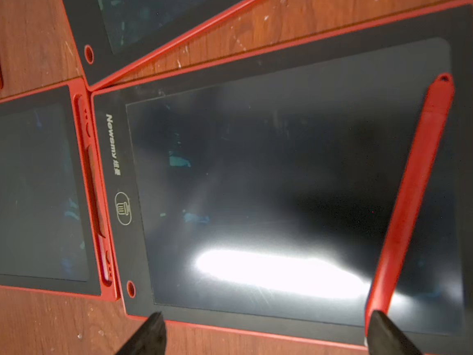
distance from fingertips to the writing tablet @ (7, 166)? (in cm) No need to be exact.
24cm.
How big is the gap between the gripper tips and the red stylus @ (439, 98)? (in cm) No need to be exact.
11cm.
